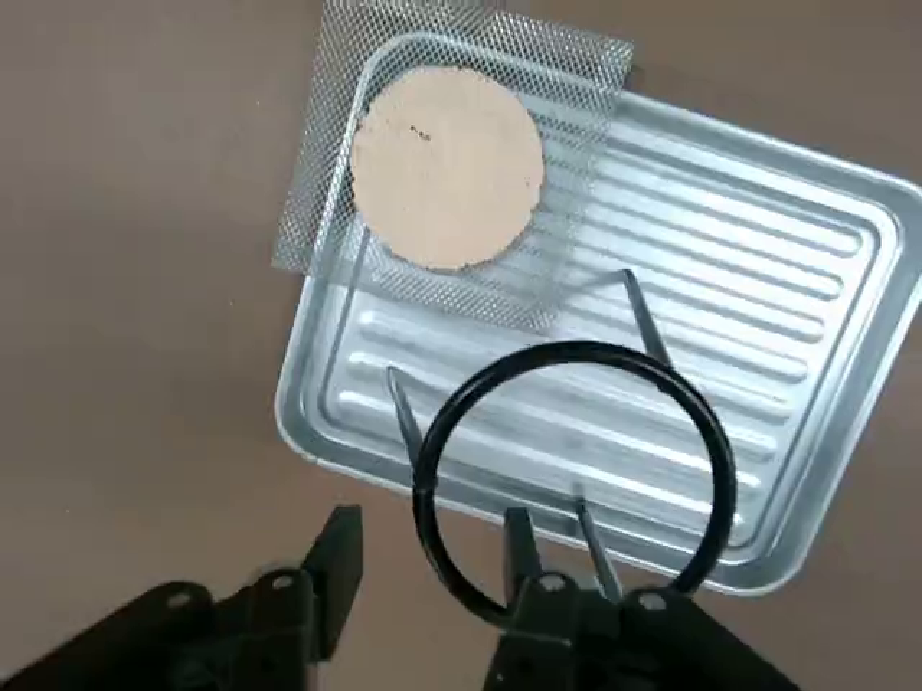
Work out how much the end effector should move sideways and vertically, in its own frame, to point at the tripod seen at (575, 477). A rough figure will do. Shift 6 centimetres right and 2 centimetres down.
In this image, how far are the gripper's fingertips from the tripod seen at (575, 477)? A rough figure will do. 13 centimetres in a straight line.
